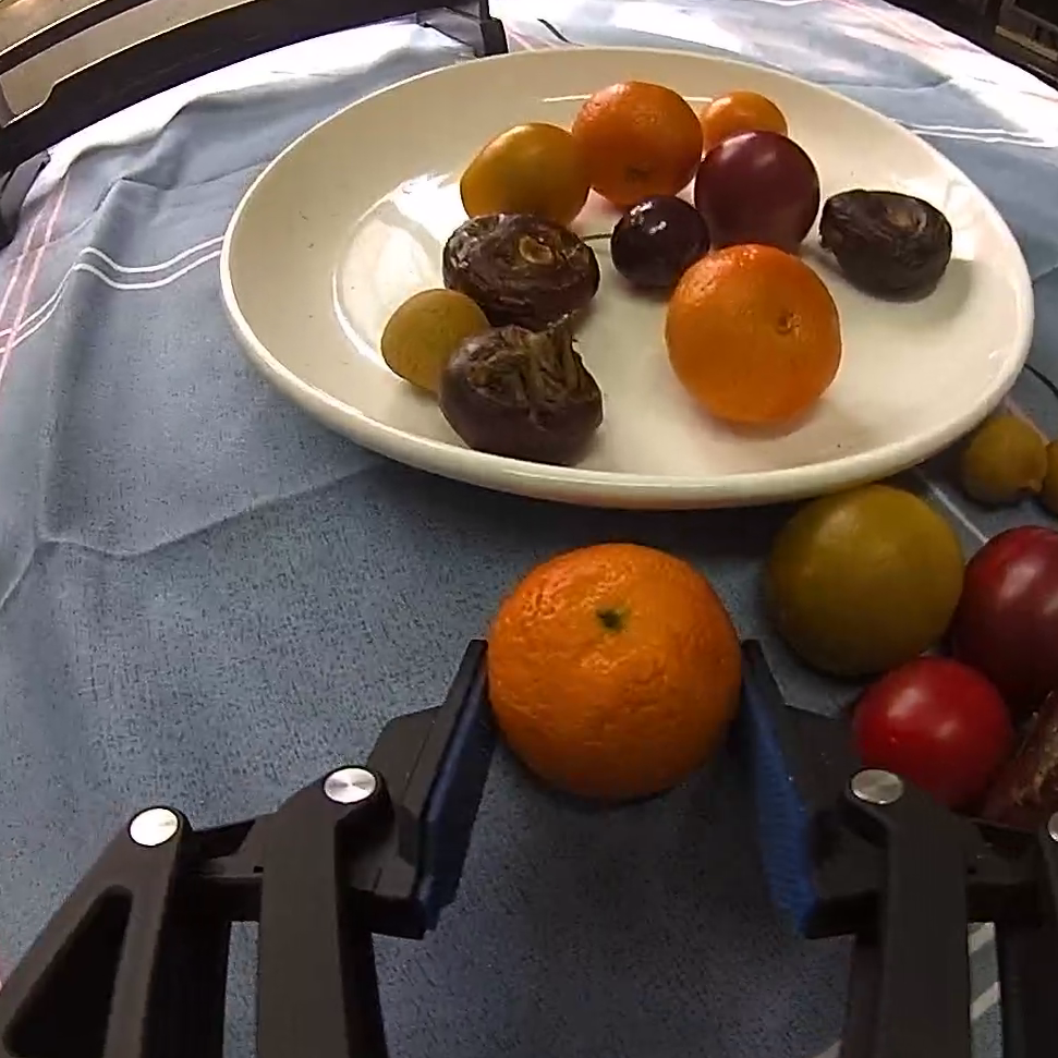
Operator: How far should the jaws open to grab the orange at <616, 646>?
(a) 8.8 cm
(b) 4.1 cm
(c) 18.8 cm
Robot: (b)
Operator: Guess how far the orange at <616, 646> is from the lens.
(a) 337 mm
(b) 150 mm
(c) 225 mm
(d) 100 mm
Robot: (d)
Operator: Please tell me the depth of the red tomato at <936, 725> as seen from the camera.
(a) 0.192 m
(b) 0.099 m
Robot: (b)
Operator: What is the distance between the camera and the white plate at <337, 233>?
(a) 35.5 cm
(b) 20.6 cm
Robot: (b)
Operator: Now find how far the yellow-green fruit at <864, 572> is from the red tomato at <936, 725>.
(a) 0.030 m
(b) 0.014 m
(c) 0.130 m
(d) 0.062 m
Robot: (a)
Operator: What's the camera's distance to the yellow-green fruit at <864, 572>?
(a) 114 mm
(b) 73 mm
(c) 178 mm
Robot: (a)
